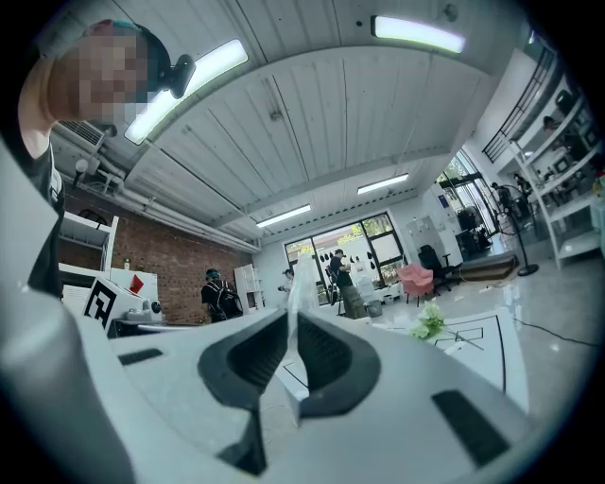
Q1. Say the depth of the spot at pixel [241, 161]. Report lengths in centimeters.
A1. 186.2 cm

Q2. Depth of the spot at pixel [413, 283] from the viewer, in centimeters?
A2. 240.5 cm

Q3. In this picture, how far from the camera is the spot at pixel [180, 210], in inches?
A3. 91.8 in

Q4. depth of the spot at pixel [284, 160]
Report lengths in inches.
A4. 80.6 in

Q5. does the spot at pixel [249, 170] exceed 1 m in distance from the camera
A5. yes

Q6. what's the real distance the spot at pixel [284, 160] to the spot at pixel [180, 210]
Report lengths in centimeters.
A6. 222.5 cm

